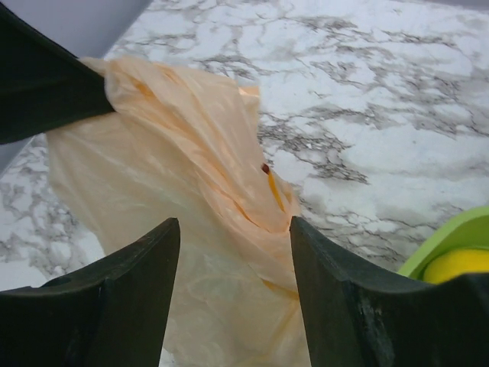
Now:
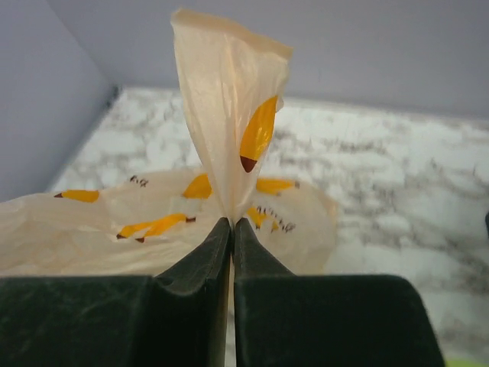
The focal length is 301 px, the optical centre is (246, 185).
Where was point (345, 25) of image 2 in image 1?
out of view
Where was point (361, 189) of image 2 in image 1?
[422, 79]
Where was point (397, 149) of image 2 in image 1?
[469, 43]
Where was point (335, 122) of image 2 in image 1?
[402, 14]
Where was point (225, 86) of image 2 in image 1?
out of view
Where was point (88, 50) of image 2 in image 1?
out of view
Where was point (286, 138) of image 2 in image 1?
[346, 27]
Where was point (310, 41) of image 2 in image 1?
out of view
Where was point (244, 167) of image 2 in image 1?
moved
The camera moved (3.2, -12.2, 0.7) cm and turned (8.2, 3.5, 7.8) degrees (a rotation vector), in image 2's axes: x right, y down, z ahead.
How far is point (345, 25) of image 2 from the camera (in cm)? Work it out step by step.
Same point in image 1: out of view, so can't triangulate
Depth ≈ 41.1 cm
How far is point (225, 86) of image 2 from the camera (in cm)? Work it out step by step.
Same point in image 1: out of view, so can't triangulate
Depth ≈ 15.0 cm
